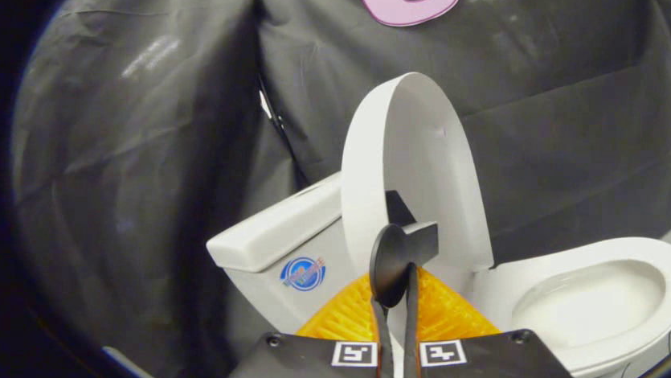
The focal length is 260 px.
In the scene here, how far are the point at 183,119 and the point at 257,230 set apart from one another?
351 mm

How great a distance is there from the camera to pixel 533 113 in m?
0.479

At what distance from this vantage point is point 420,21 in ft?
1.653

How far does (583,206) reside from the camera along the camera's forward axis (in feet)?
1.609

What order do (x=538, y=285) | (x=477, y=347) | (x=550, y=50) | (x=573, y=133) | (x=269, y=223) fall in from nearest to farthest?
1. (x=477, y=347)
2. (x=269, y=223)
3. (x=538, y=285)
4. (x=550, y=50)
5. (x=573, y=133)

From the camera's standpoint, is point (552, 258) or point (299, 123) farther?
point (299, 123)

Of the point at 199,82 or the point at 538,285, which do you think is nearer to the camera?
the point at 538,285

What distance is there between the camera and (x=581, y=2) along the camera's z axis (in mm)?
271

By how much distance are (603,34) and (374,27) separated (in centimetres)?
66.3

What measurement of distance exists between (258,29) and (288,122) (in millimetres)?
367

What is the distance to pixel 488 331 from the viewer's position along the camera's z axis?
0.073 metres

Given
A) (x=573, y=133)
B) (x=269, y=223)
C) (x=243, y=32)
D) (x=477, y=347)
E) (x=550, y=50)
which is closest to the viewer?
(x=477, y=347)

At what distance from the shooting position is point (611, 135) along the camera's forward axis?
395 mm

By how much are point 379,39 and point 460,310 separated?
0.684 metres

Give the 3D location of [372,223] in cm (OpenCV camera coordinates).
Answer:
(1.8, 2.0, 13.1)

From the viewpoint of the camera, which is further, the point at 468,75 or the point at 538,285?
the point at 468,75

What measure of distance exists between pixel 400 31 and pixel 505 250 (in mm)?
750

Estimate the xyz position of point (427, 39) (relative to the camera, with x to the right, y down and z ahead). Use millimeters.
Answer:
(205, -421, 518)

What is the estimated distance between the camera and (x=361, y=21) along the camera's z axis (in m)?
0.560

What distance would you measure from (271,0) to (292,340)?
919 mm

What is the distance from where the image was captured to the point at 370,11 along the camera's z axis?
0.542 metres

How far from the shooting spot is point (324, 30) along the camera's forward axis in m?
0.603

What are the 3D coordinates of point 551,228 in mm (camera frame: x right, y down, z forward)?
(591, 146, 549)
